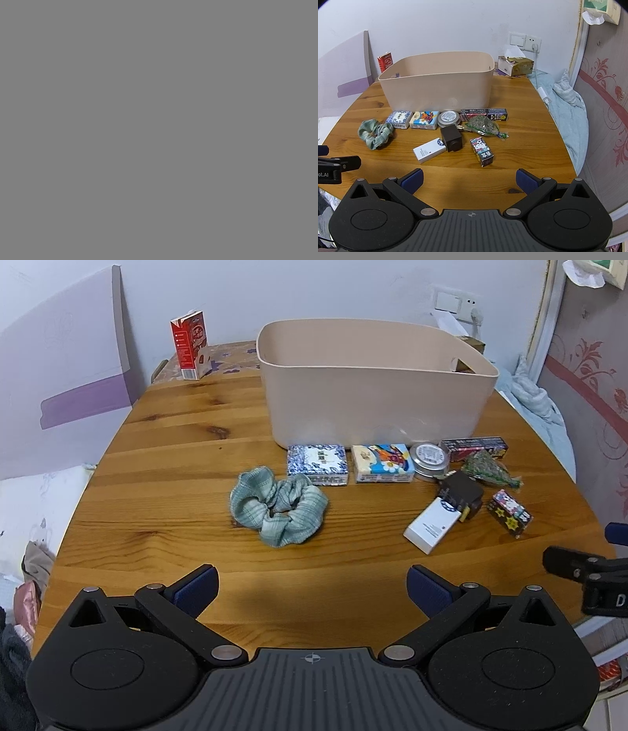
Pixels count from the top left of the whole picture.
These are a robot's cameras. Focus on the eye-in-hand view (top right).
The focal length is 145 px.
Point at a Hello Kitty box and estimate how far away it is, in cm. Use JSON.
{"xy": [482, 152], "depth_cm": 25.4}
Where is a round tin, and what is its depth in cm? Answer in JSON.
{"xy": [449, 119], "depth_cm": 32.4}
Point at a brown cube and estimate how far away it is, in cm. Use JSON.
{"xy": [452, 140], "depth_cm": 26.7}
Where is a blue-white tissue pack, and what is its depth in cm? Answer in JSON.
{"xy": [400, 119], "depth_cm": 32.3}
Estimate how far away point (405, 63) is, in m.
0.413
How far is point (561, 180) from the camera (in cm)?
23.2
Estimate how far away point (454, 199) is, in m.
0.217
